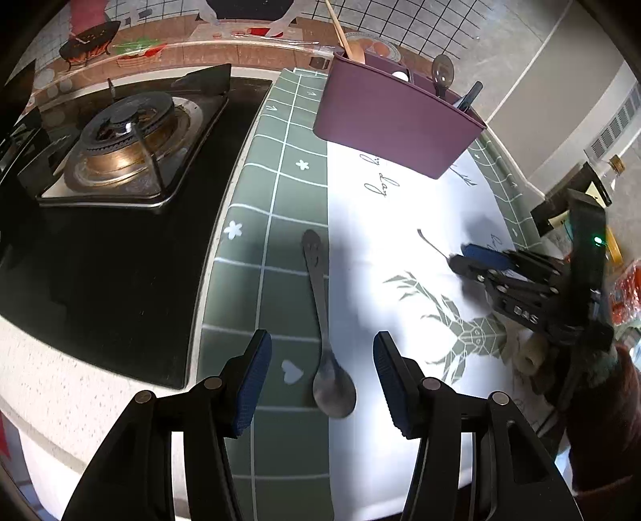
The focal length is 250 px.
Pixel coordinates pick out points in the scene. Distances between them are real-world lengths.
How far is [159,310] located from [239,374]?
0.096 metres

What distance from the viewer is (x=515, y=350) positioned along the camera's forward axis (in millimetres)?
208

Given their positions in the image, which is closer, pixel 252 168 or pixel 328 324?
pixel 328 324

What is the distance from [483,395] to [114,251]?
34.1 centimetres

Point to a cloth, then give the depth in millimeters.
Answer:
(280, 180), 210 millimeters

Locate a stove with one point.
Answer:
[119, 160]

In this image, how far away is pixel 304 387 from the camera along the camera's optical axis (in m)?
0.146

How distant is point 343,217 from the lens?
8.43 inches

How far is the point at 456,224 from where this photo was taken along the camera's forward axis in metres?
0.261

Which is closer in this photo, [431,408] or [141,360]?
[431,408]

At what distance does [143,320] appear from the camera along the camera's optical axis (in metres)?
0.130

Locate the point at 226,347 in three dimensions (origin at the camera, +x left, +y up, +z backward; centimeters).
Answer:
(5.9, -4.7, -14.0)

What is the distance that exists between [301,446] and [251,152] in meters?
0.246

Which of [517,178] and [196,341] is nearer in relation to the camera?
[196,341]

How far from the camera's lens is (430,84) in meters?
0.226

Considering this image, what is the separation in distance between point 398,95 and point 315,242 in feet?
0.574

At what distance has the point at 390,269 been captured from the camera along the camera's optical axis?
0.203 m

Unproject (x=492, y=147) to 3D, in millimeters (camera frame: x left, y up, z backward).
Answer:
(-357, 257, -374)

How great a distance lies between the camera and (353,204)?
0.224 m
